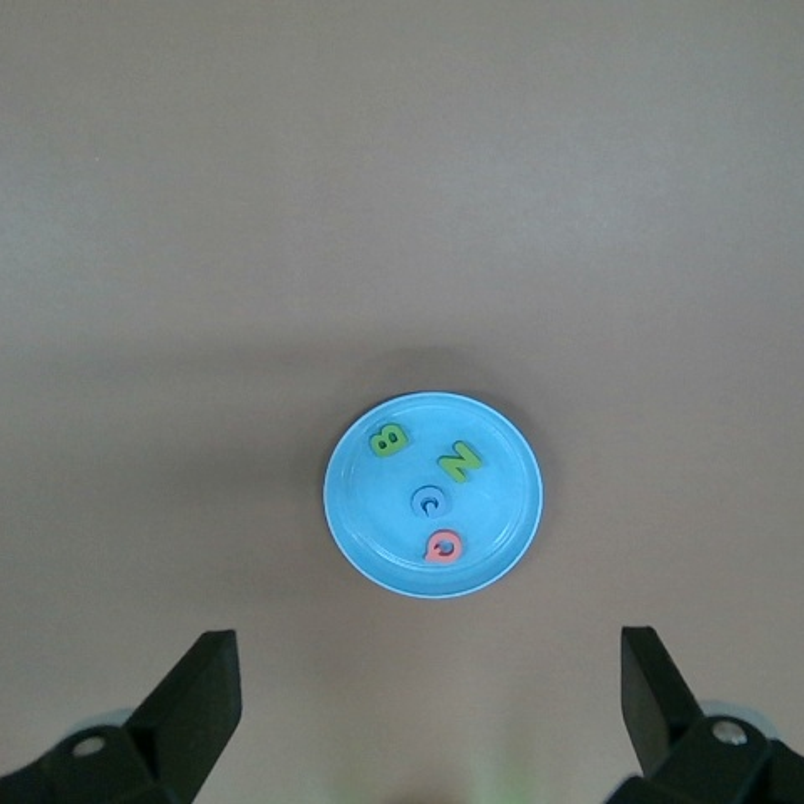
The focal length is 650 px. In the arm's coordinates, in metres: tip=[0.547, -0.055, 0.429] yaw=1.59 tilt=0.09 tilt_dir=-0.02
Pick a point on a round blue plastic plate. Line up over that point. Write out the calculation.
Round blue plastic plate: pixel (432, 484)
Going straight down, the gripper lands at: (457, 374)
Gap right in the image ≈ -0.024 m
Gap up in the image ≈ -0.102 m
Image right, in the arm's axes = (cos(yaw), sin(yaw)) = (cos(1.59), sin(1.59)) = (-0.019, 1.000)
Image up, in the arm's axes = (-sin(yaw), cos(yaw)) = (-1.000, -0.019)
Move = gap right × image right + gap up × image up = -0.024 × (-0.019, 1.000) + (-0.102) × (-1.000, -0.019) = (0.102, -0.022) m
New position = tip + move = (0.547, -0.055) + (0.102, -0.022) = (0.649, -0.077) m
Distance to move = √(0.102² + (-0.022)²) = 0.104 m
Already lined up (within 0.02 m)? 0.104 ≥ 0.02, so no
